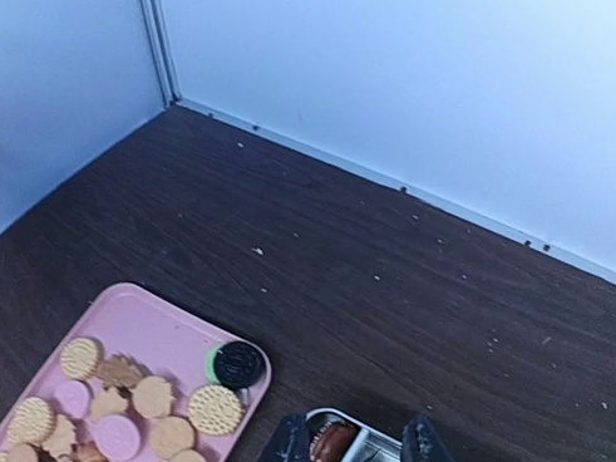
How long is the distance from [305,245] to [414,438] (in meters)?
0.414

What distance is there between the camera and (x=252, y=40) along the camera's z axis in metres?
0.573

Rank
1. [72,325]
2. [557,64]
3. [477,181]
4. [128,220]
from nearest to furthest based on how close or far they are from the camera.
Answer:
[557,64] < [72,325] < [477,181] < [128,220]

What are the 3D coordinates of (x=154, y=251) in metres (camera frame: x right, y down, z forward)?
(-0.187, 0.027, 0.500)

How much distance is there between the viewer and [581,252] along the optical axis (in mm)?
459

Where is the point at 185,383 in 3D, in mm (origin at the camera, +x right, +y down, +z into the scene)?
(-120, 147, 383)

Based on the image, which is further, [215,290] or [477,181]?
[477,181]

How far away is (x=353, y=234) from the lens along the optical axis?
50.4 centimetres

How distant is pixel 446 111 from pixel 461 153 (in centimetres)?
5.8

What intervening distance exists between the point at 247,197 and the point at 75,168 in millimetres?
358

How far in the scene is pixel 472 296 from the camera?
1.416 feet

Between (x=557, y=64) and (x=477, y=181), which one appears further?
(x=477, y=181)

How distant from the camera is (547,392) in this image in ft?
1.140

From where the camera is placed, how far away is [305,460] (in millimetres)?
82

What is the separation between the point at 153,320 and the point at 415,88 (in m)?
0.394

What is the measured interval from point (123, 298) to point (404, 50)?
16.69 inches

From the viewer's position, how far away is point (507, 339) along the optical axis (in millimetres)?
392

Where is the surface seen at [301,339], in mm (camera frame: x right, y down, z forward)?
(-7, 107, 413)

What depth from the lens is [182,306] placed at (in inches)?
17.55

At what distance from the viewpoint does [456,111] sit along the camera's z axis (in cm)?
45.4

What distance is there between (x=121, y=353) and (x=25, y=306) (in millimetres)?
165

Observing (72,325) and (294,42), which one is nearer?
(72,325)

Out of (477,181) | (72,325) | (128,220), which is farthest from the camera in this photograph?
(128,220)
